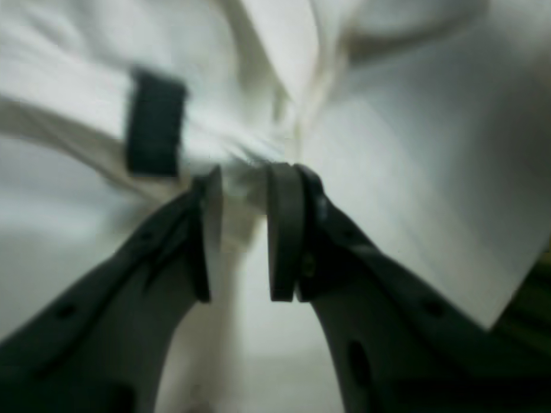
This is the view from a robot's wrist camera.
Operator: If a grasp were aimed at the exact centre of this view, on which side of the gripper would the dark tag at (156, 123) be, left or right?
Robot: left
Operator: Assuming grippers parked at each side edge of the image and the closer one picks things up, will the right gripper pick up the dark tag at (156, 123)?
Robot: no
